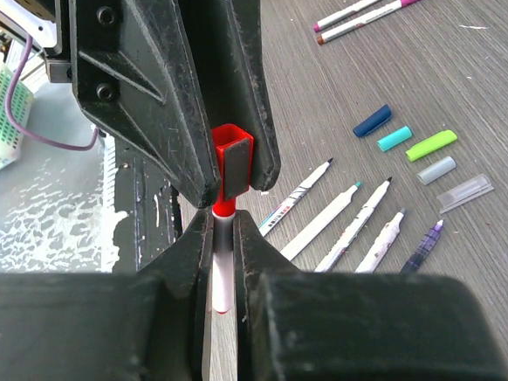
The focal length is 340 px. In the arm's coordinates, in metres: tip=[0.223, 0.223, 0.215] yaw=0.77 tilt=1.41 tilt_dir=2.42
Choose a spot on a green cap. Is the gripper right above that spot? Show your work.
Green cap: pixel (444, 138)
Going straight down, the gripper lands at: (224, 216)
Offset right in the image ≈ 0.123 m
Offset up in the image ≈ 0.120 m
Image right, in the arm's axes = (cos(yaw), sin(yaw)) = (cos(0.77), sin(0.77)) = (0.718, 0.696)
Image up, in the arm's axes = (-sin(yaw), cos(yaw)) = (-0.696, 0.718)
Move = offset right · image right + offset up · image up = 0.123 · (0.718, 0.696) + 0.120 · (-0.696, 0.718) = (0.005, 0.172) m
New position = tip + move = (0.223, 0.223) + (0.005, 0.172) = (0.228, 0.395) m
Length of the move = √(0.005² + 0.172²) = 0.172 m
Lined up (within 0.02 m)? 0.172 ≥ 0.02, so no
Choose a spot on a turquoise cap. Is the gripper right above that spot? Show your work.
Turquoise cap: pixel (403, 134)
Going straight down, the gripper lands at: (224, 216)
Offset right in the image ≈ 0.092 m
Offset up in the image ≈ 0.136 m
Image right, in the arm's axes = (cos(yaw), sin(yaw)) = (cos(0.77), sin(0.77)) = (0.718, 0.696)
Image up, in the arm's axes = (-sin(yaw), cos(yaw)) = (-0.696, 0.718)
Move = offset right · image right + offset up · image up = 0.092 · (0.718, 0.696) + 0.136 · (-0.696, 0.718) = (-0.029, 0.162) m
New position = tip + move = (0.223, 0.223) + (-0.029, 0.162) = (0.194, 0.385) m
Length of the move = √((-0.029)² + 0.162²) = 0.165 m
Lined up (within 0.02 m)? 0.165 ≥ 0.02, so no
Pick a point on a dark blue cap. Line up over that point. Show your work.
Dark blue cap: pixel (380, 118)
Going straight down, the gripper lands at: (224, 216)
Offset right in the image ≈ 0.076 m
Offset up in the image ≈ 0.160 m
Image right, in the arm's axes = (cos(yaw), sin(yaw)) = (cos(0.77), sin(0.77)) = (0.718, 0.696)
Image up, in the arm's axes = (-sin(yaw), cos(yaw)) = (-0.696, 0.718)
Move = offset right · image right + offset up · image up = 0.076 · (0.718, 0.696) + 0.160 · (-0.696, 0.718) = (-0.057, 0.168) m
New position = tip + move = (0.223, 0.223) + (-0.057, 0.168) = (0.166, 0.391) m
Length of the move = √((-0.057)² + 0.168²) = 0.177 m
Already lined up (within 0.02 m)? 0.177 ≥ 0.02, so no
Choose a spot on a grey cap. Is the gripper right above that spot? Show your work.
Grey cap: pixel (444, 166)
Going straight down, the gripper lands at: (224, 216)
Offset right in the image ≈ 0.116 m
Offset up in the image ≈ 0.094 m
Image right, in the arm's axes = (cos(yaw), sin(yaw)) = (cos(0.77), sin(0.77)) = (0.718, 0.696)
Image up, in the arm's axes = (-sin(yaw), cos(yaw)) = (-0.696, 0.718)
Move = offset right · image right + offset up · image up = 0.116 · (0.718, 0.696) + 0.094 · (-0.696, 0.718) = (0.018, 0.148) m
New position = tip + move = (0.223, 0.223) + (0.018, 0.148) = (0.241, 0.371) m
Length of the move = √(0.018² + 0.148²) = 0.149 m
Lined up (within 0.02 m)? 0.149 ≥ 0.02, so no
